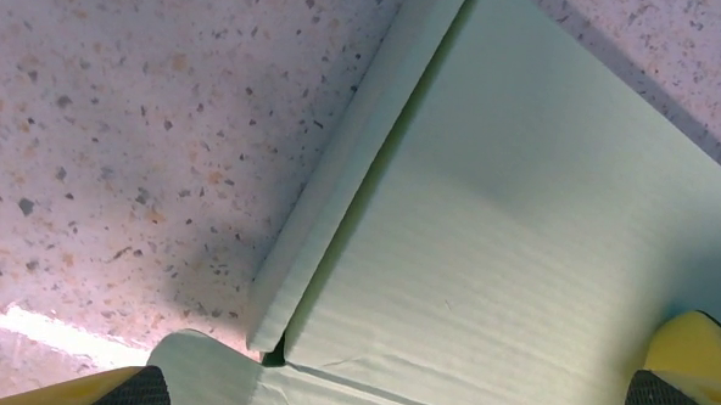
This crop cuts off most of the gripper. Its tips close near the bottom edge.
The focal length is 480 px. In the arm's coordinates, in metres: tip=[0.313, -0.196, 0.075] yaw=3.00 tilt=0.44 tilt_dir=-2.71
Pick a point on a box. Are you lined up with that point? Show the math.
Box: at (496, 231)
Spot straight below the gripper: (357, 335)
Gap right in the image ≈ 0.037 m
Gap up in the image ≈ 0.023 m
Image right, in the arm's axes = (cos(yaw), sin(yaw)) = (cos(3.00), sin(3.00)) = (-0.990, 0.141)
Image up, in the arm's axes = (-sin(yaw), cos(yaw)) = (-0.141, -0.990)
Move = gap right · image right + gap up · image up = 0.037 · (-0.990, 0.141) + 0.023 · (-0.141, -0.990) = (-0.040, -0.018) m
Target = tip + move = (0.313, -0.196) + (-0.040, -0.018) = (0.273, -0.214) m
Length of the move = √((-0.040)² + (-0.018)²) = 0.044 m
Lined up (within 0.02 m)? 0.044 ≥ 0.02, so no
